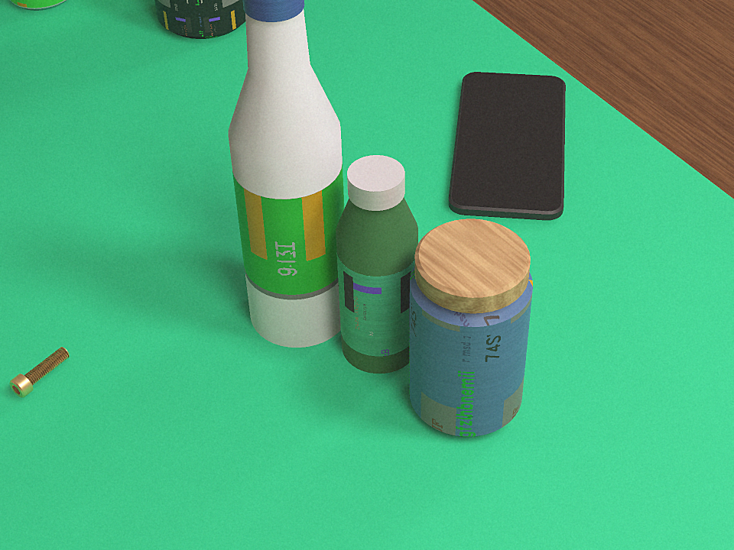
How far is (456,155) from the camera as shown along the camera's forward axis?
0.857m

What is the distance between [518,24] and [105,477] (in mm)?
1639

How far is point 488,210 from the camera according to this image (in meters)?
0.817

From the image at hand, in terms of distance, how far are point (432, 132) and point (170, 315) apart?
0.801ft

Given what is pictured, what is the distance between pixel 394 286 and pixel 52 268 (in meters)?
0.245

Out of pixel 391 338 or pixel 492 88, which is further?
pixel 492 88

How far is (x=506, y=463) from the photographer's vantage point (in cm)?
67.7

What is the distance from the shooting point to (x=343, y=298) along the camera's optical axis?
2.291 ft

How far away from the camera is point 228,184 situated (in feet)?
2.798

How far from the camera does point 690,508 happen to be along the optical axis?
65.3 cm

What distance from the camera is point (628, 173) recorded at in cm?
85.2

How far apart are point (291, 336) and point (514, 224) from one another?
0.176m

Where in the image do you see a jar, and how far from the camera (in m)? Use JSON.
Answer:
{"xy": [469, 326], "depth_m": 0.623}

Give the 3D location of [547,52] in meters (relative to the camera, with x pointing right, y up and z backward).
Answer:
(0.303, 0.374, -2.106)

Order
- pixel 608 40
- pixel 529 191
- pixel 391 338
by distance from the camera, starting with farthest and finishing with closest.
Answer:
pixel 608 40, pixel 529 191, pixel 391 338

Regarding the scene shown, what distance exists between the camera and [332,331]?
744mm

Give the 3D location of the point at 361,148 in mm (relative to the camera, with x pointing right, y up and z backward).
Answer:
(-4, 89, -878)

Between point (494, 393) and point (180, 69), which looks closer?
point (494, 393)
